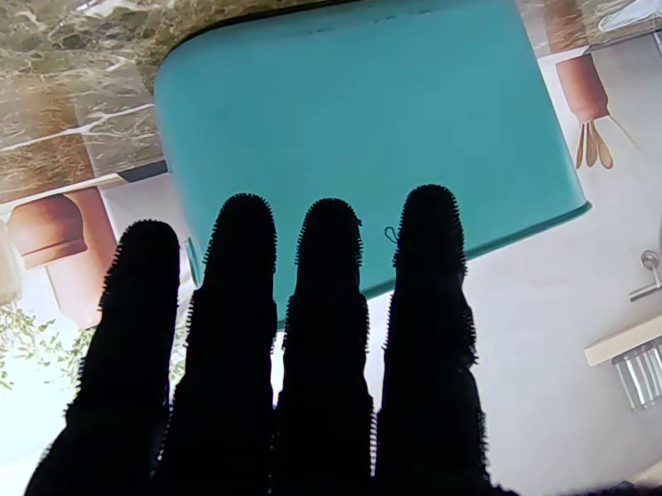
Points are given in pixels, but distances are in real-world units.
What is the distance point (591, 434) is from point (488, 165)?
24.74 inches

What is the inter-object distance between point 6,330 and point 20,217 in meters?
0.132

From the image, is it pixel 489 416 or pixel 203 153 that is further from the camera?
pixel 489 416

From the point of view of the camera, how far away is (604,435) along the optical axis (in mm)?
697

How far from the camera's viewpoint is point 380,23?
0.233m

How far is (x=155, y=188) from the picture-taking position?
55.1cm

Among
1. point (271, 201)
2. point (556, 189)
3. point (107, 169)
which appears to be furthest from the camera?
point (107, 169)

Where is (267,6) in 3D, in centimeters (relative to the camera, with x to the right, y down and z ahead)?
(-3.1, -11.7, 21.2)

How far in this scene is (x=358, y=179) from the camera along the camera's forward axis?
0.224m

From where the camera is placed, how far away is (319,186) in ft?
0.714

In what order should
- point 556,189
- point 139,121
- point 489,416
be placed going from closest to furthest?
1. point 556,189
2. point 139,121
3. point 489,416

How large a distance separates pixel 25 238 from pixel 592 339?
79.1 cm

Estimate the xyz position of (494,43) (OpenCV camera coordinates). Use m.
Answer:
(0.095, -0.120, 0.259)

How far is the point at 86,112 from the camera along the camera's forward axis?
0.906ft

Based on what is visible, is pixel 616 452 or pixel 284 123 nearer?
pixel 284 123

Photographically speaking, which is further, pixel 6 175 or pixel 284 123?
pixel 6 175

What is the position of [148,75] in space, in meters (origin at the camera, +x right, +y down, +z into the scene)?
(-0.105, -0.099, 0.251)

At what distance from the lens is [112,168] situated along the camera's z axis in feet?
1.473

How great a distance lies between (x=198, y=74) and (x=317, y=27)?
0.064m

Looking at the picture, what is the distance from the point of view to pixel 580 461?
686mm

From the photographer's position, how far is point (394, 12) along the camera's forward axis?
23.5cm

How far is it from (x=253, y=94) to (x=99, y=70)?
8.5cm

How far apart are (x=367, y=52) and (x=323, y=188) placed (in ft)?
0.252
